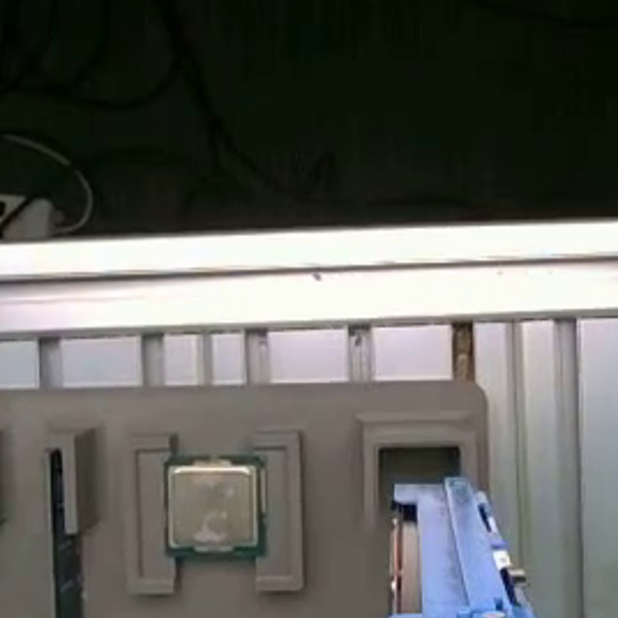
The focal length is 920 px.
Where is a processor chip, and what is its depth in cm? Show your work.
Pixel: (215, 508)
Edge pixels: (215, 457), (215, 554)
Size in the image = 554 - 457 = 97 px
Actual size ≈ 3.6 cm
Distance from the camera = focal length × actual size / size in the image = 920 × 3.6 / 97 = 34.1 cm
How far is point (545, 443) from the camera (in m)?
0.357
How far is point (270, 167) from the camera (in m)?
1.172
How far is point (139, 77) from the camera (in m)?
1.167
